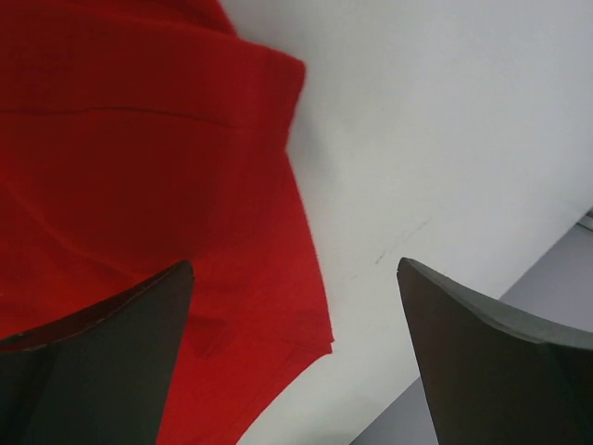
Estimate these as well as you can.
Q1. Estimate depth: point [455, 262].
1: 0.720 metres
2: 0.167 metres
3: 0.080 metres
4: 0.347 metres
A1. 4

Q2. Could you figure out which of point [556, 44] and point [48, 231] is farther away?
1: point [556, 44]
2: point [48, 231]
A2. 1

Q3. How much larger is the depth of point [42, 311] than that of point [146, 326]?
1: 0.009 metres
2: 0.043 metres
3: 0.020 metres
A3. 2

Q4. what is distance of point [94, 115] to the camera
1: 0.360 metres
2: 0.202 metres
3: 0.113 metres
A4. 3

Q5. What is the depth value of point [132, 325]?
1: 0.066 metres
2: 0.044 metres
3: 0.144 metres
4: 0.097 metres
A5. 4

